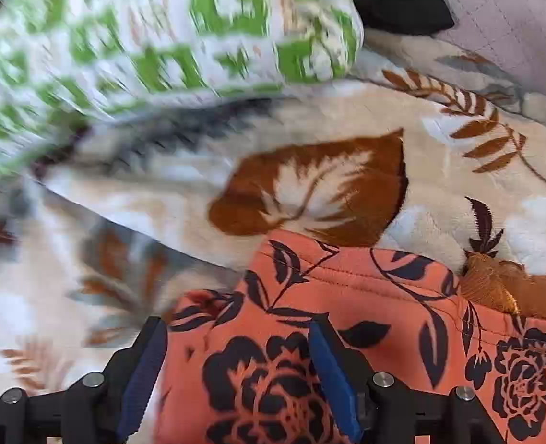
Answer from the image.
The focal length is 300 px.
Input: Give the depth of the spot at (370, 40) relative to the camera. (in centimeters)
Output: Estimated at 22.5 cm.
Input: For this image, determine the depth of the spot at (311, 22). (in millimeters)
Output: Close to 150 mm.
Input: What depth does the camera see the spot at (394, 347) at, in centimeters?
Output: I'd say 11.2 cm.
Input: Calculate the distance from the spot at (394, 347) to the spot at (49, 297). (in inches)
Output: The distance is about 10.5 in.
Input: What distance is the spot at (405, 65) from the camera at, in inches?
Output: I'd estimate 8.6 in.
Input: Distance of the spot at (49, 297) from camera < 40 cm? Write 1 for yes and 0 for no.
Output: 1
